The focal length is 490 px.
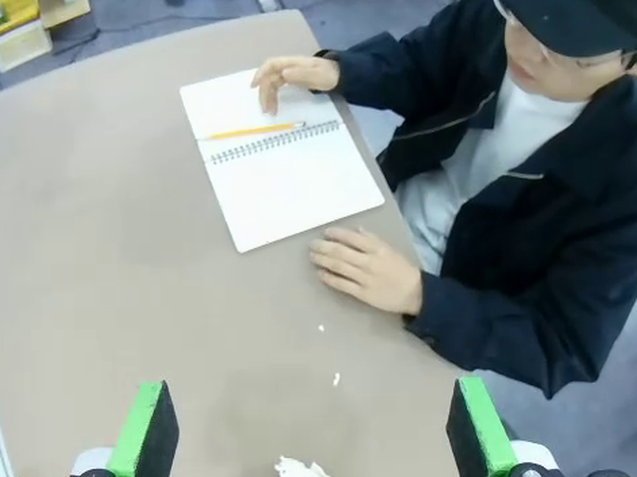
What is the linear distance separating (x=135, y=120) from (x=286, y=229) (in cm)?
28.2

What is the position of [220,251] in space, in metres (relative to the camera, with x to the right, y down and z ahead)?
(-0.124, 0.015, 0.616)

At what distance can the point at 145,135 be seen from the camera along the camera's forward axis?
66.8 centimetres

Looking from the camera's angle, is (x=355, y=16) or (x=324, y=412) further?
(x=355, y=16)

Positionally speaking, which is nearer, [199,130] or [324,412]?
[324,412]

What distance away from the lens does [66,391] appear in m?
0.523

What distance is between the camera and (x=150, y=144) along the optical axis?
664mm

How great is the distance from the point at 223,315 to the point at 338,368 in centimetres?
15.2

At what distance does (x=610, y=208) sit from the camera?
50.0 centimetres

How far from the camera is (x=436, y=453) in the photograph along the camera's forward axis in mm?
549

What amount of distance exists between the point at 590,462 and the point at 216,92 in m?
1.655

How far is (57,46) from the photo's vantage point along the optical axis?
177.3 centimetres

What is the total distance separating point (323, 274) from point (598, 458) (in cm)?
148.3

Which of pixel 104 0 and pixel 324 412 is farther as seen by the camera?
pixel 104 0

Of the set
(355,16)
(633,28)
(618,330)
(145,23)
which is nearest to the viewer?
(633,28)

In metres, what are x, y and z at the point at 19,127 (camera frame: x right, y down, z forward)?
(-0.462, -0.178, 0.652)

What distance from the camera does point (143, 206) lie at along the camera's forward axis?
0.627m

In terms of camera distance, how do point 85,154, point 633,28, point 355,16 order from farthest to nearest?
point 355,16 → point 85,154 → point 633,28

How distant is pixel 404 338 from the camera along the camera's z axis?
0.601 m

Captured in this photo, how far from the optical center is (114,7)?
1883 mm

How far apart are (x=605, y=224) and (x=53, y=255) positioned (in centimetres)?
69.1

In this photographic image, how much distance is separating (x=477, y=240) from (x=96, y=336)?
54.7cm

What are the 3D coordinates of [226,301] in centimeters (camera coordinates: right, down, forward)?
(-11.3, 7.5, 59.2)
